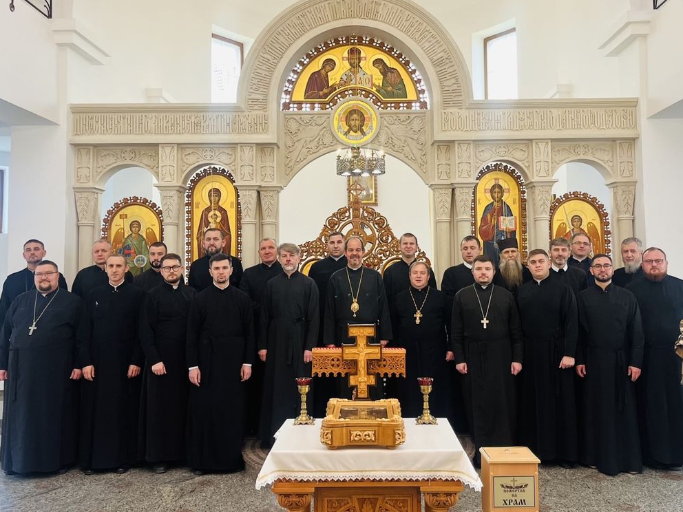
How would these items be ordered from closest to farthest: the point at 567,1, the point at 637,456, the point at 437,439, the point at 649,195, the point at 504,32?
the point at 437,439
the point at 637,456
the point at 649,195
the point at 567,1
the point at 504,32

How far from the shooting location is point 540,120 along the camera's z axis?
6848mm

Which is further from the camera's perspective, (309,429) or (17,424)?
(17,424)

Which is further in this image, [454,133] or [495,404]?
[454,133]

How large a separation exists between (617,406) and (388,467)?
2915 millimetres

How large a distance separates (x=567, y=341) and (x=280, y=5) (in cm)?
995

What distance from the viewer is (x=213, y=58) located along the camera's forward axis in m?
11.9

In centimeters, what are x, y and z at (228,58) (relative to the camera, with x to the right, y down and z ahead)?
(-238, -417, 1216)

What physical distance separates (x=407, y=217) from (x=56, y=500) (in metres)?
8.75

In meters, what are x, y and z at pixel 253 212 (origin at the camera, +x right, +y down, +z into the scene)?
(-1.07, -0.53, 6.99)

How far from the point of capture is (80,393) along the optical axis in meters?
5.04

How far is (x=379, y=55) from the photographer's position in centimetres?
728

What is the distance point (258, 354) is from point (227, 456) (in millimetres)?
980

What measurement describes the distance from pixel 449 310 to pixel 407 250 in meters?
0.78

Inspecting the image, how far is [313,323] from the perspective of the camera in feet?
16.9

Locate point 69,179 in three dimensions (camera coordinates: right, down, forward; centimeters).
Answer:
(-326, -91, 698)

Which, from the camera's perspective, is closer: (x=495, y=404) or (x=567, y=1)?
(x=495, y=404)

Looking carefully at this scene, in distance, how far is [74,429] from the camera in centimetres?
497

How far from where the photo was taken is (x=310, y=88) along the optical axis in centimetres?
729

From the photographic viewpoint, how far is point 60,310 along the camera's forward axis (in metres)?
5.01

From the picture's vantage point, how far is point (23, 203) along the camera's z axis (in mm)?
6934

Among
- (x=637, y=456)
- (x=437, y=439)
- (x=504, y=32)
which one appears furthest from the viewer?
(x=504, y=32)

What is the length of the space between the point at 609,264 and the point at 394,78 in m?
3.75
